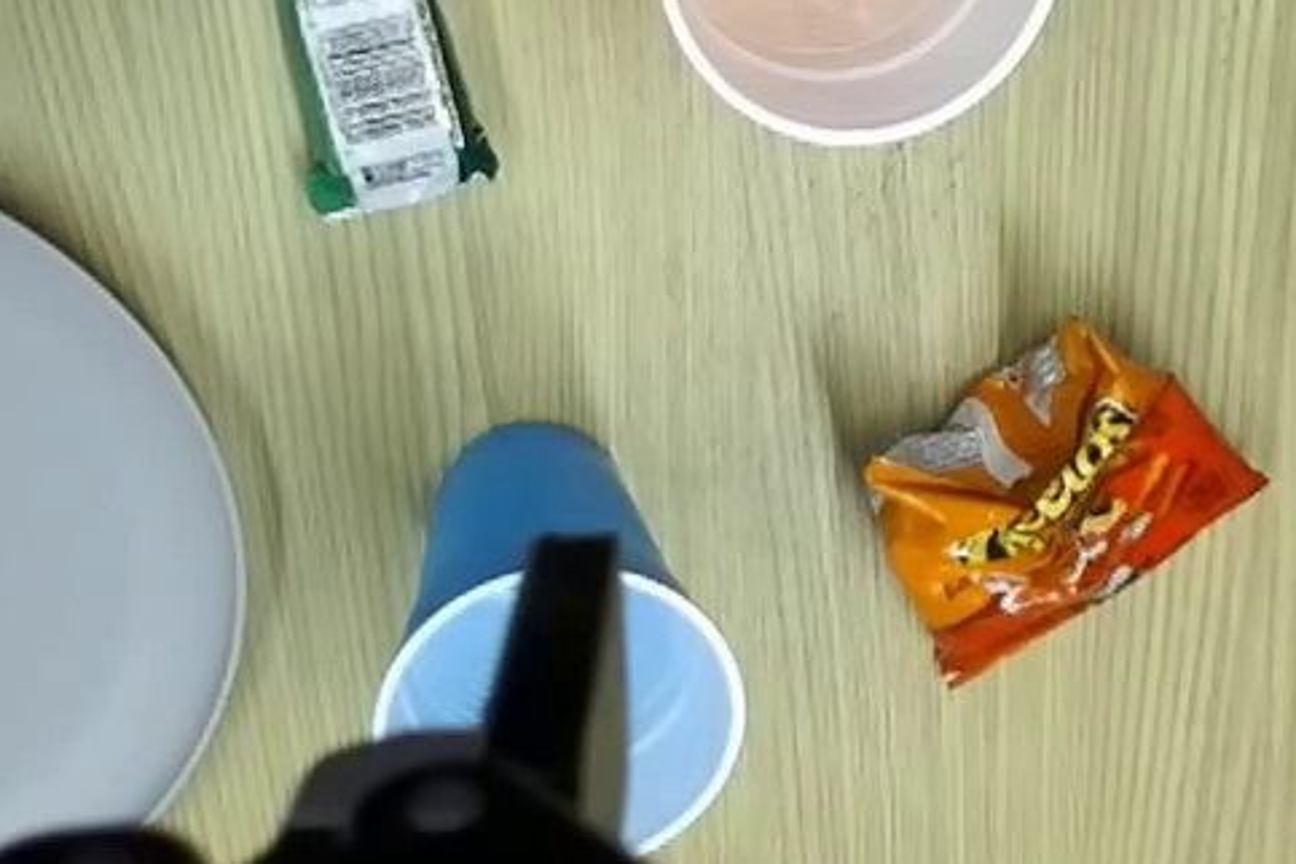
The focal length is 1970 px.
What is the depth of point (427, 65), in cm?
51.8
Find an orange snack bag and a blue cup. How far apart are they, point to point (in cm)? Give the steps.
Orange snack bag: pixel (1071, 478), depth ≈ 59.2 cm
Blue cup: pixel (535, 487), depth ≈ 56.5 cm
Offset in the image plane ≈ 15.8 cm
Depth offset = 59.2 - 56.5 = 2.7 cm
Distance = sqrt(offset in the image plane^2 + depth offset^2) = sqrt(15.8^2 + 2.7^2) = 16.0 cm
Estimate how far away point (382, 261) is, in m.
0.564
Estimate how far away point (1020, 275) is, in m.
0.605
